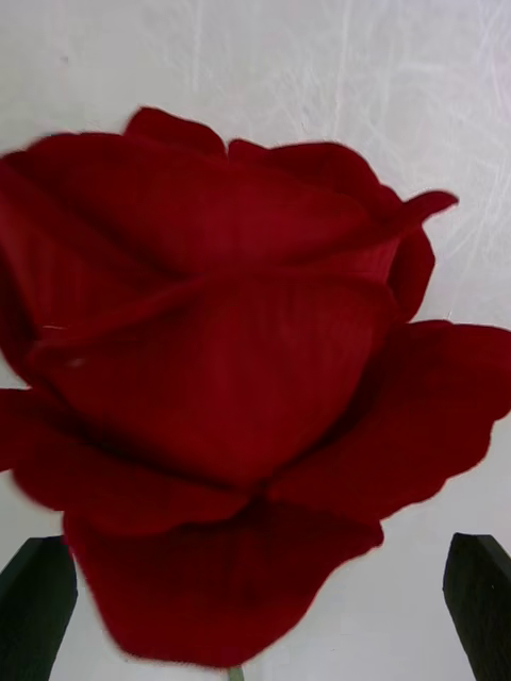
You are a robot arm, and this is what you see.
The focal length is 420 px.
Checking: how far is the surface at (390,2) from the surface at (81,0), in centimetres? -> I'd say 6.7 cm.
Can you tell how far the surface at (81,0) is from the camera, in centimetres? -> 8.8 cm from the camera.
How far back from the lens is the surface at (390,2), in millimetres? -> I'd say 92 mm.
